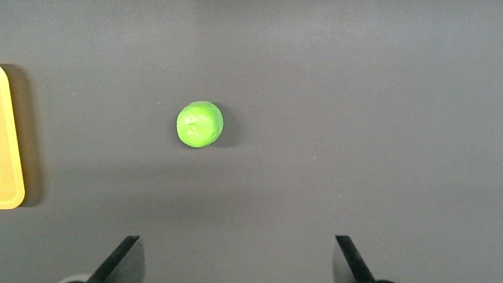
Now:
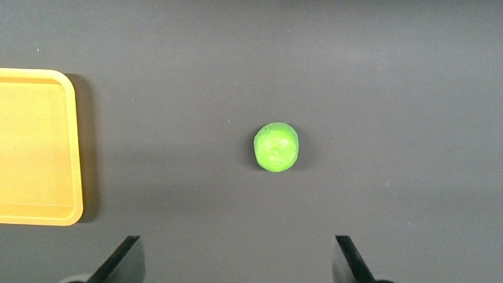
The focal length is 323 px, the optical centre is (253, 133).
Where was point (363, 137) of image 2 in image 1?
[288, 114]
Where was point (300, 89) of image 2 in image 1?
[223, 69]
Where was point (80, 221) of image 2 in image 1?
[21, 205]
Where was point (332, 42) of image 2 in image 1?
[250, 23]
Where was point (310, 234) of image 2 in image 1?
[244, 211]
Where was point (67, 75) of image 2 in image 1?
[2, 65]
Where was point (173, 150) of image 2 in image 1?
[107, 133]
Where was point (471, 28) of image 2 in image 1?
[383, 3]
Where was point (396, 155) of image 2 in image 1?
[322, 129]
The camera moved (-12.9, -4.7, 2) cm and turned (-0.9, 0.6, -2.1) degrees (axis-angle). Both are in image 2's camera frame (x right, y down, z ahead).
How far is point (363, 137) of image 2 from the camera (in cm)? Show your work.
In image 1: (288, 114)
Lens distortion: small
Without the rotation = (288, 114) rotated by (0.9, -0.6, 2.1) degrees = (285, 110)
Shift in x = 285 − 363 = -78 px
Pixels from centre = 285 − 253 = 32 px
Depth = (focal length × move right − pixels from centre × move ahead) / shift = (323 × (-12.9) − 32 × 2) / (-78) = (-4166.7 − 64) / (-78) = -4230.7 / (-78) = 54.2 cm
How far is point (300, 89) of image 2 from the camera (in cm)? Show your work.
In image 1: (223, 69)
Lens distortion: small
Without the rotation = (223, 69) rotated by (0.9, -0.6, 2.1) degrees = (222, 63)
Shift in x = 222 − 300 = -78 px
Pixels from centre = 222 − 253 = -31 px
Depth = (focal length × move right − pixels from centre × move ahead) / shift = (323 × (-12.9) − (-31) × 2) / (-78) = (-4166.7 − (-62)) / (-78) = -4104.7 / (-78) = 52.6 cm
